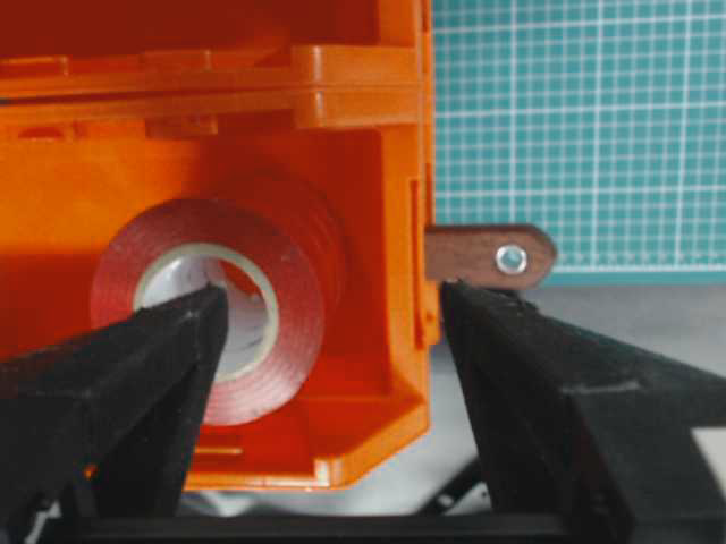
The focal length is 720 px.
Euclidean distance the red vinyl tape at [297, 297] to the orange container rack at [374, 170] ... 71 mm
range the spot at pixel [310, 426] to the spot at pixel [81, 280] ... 107 mm
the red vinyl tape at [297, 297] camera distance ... 180 mm
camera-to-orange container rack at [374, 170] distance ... 235 mm
